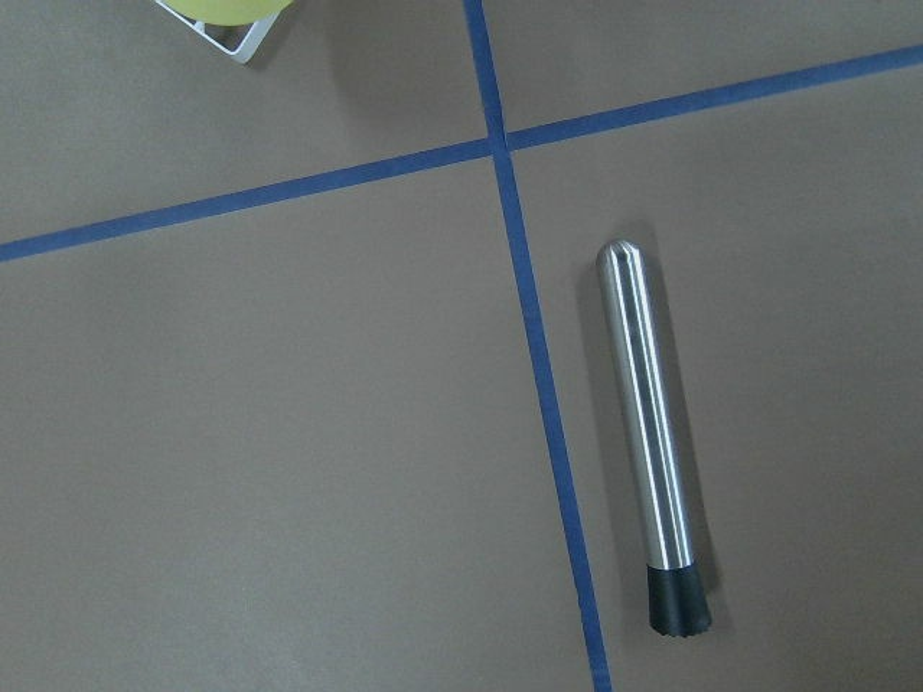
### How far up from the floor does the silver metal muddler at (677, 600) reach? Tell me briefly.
It stands 25 millimetres high.

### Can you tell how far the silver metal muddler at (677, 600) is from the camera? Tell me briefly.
Roughly 348 millimetres from the viewpoint.

